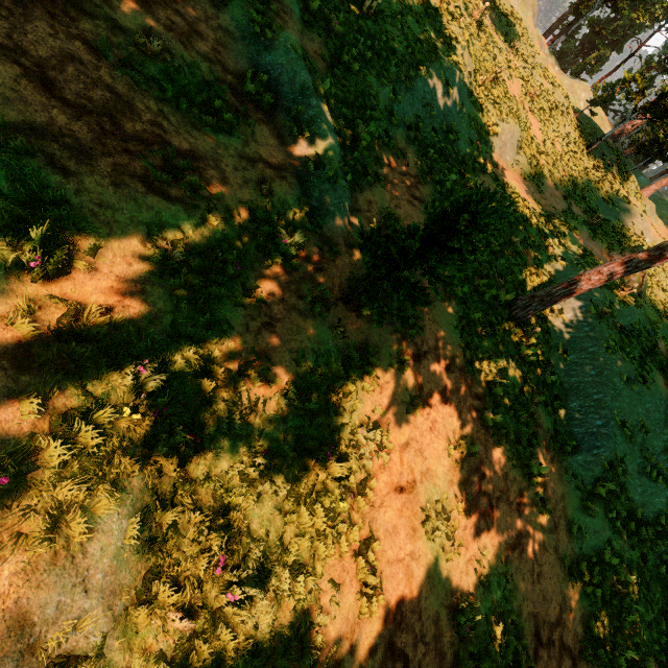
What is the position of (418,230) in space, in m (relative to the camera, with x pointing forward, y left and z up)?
(5.29, -1.33, 1.64)

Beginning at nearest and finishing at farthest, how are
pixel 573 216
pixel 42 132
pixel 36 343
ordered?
pixel 36 343
pixel 42 132
pixel 573 216

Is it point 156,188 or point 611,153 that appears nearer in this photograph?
point 156,188

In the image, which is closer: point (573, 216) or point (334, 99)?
point (334, 99)

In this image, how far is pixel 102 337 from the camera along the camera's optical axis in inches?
157

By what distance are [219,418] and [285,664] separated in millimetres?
3213

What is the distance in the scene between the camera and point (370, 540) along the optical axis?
18.7ft

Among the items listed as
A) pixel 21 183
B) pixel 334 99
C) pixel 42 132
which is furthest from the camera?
pixel 334 99

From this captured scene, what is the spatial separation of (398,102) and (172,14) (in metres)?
7.49

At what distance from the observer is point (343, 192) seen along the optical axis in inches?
310

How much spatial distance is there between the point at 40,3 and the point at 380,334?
7.62 meters

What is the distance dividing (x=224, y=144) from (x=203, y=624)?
7.45 meters

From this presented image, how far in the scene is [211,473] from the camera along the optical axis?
4574 mm

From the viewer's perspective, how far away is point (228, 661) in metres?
3.93

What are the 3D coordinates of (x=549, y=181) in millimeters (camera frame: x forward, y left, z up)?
(19969, -12886, 9142)

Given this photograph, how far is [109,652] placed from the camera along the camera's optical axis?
3320mm

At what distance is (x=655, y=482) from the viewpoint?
1148 centimetres

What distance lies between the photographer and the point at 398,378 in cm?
770

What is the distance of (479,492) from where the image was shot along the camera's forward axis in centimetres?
836

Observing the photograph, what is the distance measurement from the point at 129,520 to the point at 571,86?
42.8 metres

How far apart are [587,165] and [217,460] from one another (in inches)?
1273

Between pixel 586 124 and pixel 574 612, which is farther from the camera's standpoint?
pixel 586 124

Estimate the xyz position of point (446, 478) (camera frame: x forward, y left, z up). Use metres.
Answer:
(7.72, -2.59, -3.34)
